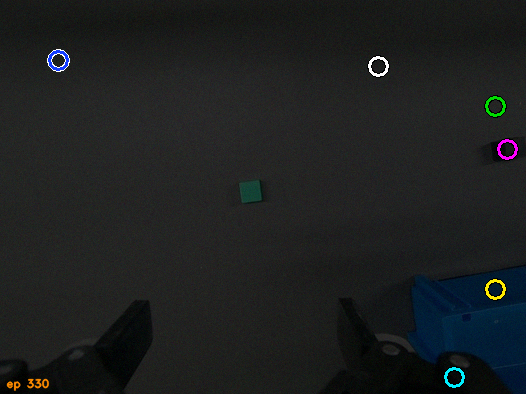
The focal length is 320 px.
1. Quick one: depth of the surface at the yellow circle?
53.7 cm
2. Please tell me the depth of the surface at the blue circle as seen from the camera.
55.6 cm
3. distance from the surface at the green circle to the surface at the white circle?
22.4 cm
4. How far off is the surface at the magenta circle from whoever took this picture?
55.2 cm
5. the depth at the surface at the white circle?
55.9 cm
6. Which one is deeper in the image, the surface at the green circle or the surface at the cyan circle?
The surface at the green circle
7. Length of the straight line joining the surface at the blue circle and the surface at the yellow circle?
85.4 cm
